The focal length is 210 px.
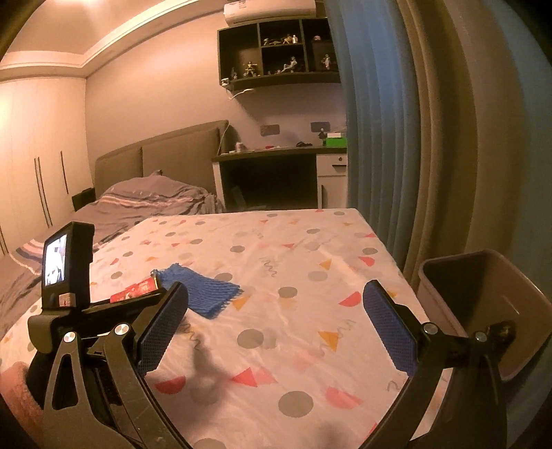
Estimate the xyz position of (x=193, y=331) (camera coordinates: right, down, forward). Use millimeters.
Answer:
(-106, 138, 241)

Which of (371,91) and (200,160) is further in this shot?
(200,160)

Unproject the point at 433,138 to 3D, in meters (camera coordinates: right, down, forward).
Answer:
(0.334, -0.184, 0.329)

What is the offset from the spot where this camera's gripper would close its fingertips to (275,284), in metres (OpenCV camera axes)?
(0.001, 0.056, 0.201)

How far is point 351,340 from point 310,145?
181.6cm

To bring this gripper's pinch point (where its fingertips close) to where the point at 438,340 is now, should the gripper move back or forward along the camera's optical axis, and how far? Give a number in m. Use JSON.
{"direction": "back", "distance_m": 0.076}

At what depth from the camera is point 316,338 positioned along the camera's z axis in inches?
8.76

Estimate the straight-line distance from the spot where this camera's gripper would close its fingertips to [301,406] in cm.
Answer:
13.3

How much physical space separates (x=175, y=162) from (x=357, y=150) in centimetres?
151.2

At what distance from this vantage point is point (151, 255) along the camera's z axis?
449 millimetres

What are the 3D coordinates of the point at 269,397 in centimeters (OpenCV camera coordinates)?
(-0.4, 16.4, 15.6)

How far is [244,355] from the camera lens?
0.682 feet

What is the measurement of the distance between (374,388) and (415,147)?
0.533 metres

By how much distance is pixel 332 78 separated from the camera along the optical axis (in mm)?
1442

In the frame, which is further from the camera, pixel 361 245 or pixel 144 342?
pixel 361 245

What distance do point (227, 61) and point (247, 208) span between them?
1.358m

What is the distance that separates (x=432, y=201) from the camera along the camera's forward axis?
1.226 feet

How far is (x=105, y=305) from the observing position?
0.129 metres

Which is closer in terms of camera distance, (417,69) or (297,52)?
(417,69)

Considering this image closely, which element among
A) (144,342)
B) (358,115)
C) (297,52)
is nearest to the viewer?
(144,342)

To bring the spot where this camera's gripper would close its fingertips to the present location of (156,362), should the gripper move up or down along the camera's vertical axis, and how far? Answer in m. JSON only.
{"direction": "down", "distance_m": 0.020}

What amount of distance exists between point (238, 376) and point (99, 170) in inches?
110.73

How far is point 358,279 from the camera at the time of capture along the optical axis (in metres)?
0.315

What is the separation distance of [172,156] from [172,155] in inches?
0.53

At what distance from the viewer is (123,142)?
1923 millimetres

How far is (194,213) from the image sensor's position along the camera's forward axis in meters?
1.317

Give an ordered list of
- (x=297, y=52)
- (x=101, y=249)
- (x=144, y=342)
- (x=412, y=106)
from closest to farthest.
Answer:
(x=144, y=342) → (x=412, y=106) → (x=101, y=249) → (x=297, y=52)
